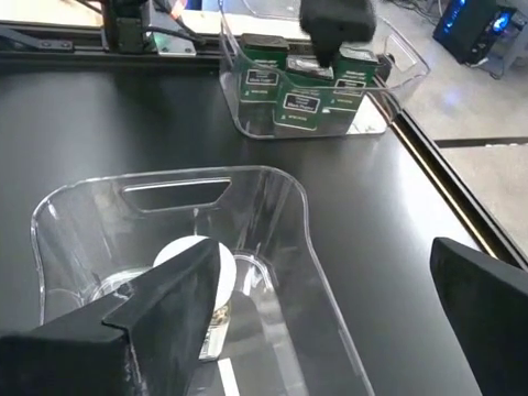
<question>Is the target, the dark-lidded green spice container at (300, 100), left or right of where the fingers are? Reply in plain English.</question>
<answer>Horizontally, the dark-lidded green spice container at (300, 100) is offset from the gripper to the left.</answer>
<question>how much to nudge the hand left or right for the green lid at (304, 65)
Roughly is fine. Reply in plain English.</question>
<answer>The left/right displacement of the green lid at (304, 65) relative to the tool tip is 9 mm left.</answer>
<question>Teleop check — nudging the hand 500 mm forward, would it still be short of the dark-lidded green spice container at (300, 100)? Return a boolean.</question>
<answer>False</answer>
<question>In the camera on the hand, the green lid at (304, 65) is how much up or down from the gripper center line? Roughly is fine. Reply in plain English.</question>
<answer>In the gripper frame, the vertical correction needed to align with the green lid at (304, 65) is 51 mm up.</answer>
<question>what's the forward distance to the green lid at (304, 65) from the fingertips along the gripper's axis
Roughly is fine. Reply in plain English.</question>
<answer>Counting only the direction the gripper points, the green lid at (304, 65) is ahead of the jaw tips by 375 mm.</answer>
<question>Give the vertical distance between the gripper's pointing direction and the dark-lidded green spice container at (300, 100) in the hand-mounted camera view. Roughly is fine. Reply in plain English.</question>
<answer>Viewed through the wrist-mounted camera, the dark-lidded green spice container at (300, 100) is displaced vertically from the gripper's boresight by 12 mm up.</answer>
